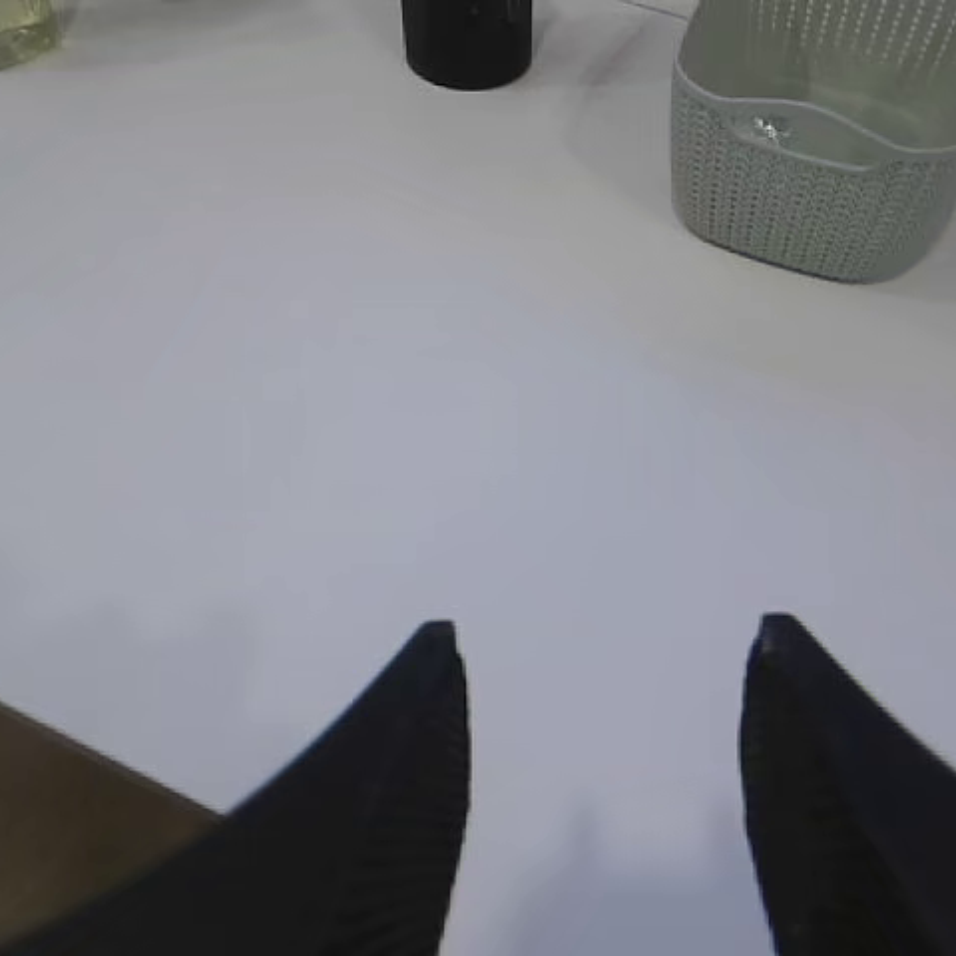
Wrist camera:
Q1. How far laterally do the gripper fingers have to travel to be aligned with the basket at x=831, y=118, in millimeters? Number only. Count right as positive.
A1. 111

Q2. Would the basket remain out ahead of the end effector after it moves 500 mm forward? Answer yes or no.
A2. no

